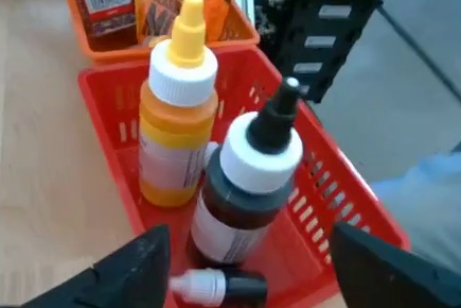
[request] For the orange bin at (153, 17) to come early in a sideways sweep across the picture, which side should the sweep start on, left or right?
[reply] Left
[request] Looking at this photo, which side of the dark bottle at (246, 187) holds the yellow-capped bottle at (175, 113), left or right?
[reply] Left
[request] Which way, right or left, is the wrong direction to pan the camera to centre the orange bin at (153, 17)?
[reply] Right
[request] If the arm must stay on the far side of the yellow-capped bottle at (175, 113) from the dark bottle at (246, 187), which side of the yellow-capped bottle at (175, 113) should it be on, left or right?
[reply] Left
[request] With a dark bar growing down from the image's top, would the dark bottle at (246, 187) stay uncovered longer than the yellow-capped bottle at (175, 113)?
[reply] Yes
